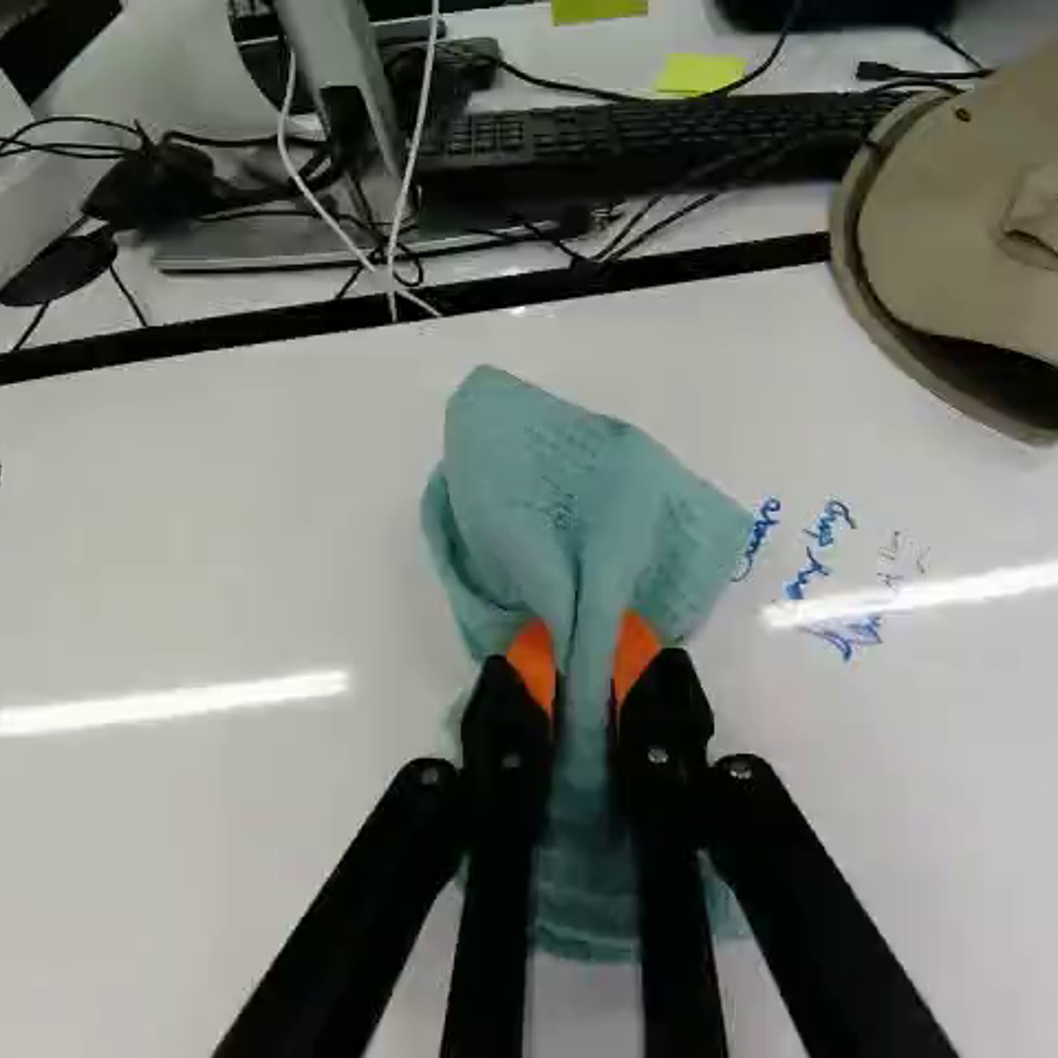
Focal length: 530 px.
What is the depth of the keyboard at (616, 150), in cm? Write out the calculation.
True size ≈ 31.8 cm
Edges: (418, 164), (867, 133)
Apparent size = √((867 - 418)² + (164 - 133)²) = 450 px
Distance from the camera = focal length × true size / apparent size = 530 × 31.8 / 450 = 37.5 cm
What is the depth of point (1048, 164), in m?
0.339
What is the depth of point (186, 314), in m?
0.342
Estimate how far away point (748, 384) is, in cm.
29.3
